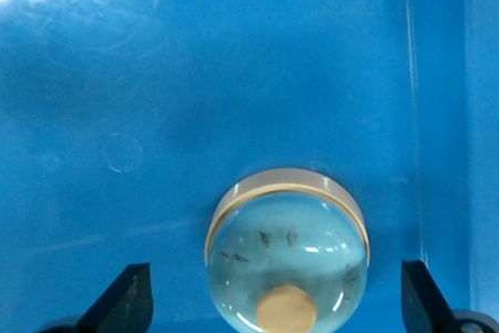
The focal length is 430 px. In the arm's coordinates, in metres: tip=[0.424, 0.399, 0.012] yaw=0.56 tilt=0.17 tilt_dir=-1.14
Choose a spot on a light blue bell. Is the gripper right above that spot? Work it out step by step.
Light blue bell: pixel (288, 257)
Where the gripper would land: (275, 269)
Error right in the picture ≈ 0.006 m
Error up in the picture ≈ 0.020 m
Picture right, in the arm's axes = (cos(yaw), sin(yaw)) = (cos(0.56), sin(0.56)) = (0.847, 0.531)
Picture up, in the arm's axes = (-sin(yaw), cos(yaw)) = (-0.531, 0.847)
Move = error right × picture right + error up × picture up = 0.006 × (0.847, 0.531) + 0.020 × (-0.531, 0.847) = (-0.006, 0.020) m
Goal = tip + move = (0.424, 0.399) + (-0.006, 0.020) = (0.418, 0.419) m
Distance to move = √((-0.006)² + 0.020²) = 0.021 m
Lined up (within 0.02 m)? 0.021 ≥ 0.02, so no
